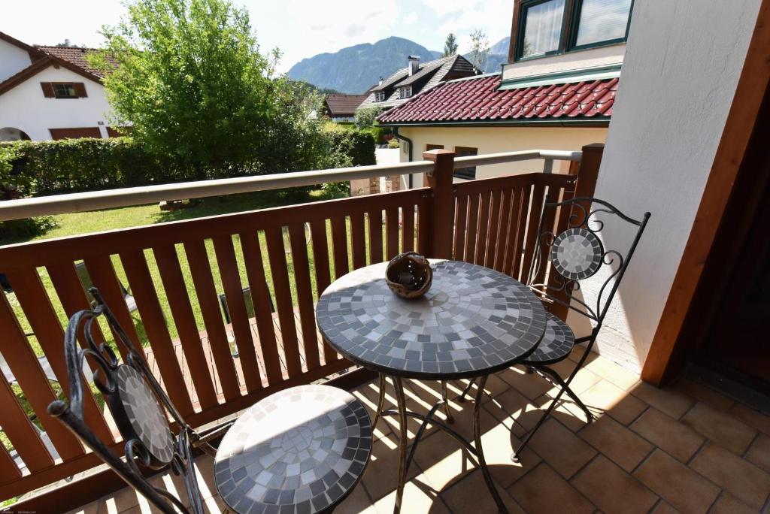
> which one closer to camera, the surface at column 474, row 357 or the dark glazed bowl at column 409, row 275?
The surface at column 474, row 357 is the nearer one.
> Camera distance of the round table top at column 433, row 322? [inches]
Its depth is about 39.6 in.
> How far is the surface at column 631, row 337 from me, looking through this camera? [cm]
Somewhere near 144.0 cm.
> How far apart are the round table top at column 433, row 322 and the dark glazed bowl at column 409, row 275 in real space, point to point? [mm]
Somewhere around 151 mm.
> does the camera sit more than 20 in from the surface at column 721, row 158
Yes.
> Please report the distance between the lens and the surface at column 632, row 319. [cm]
It's about 142.4 cm away.
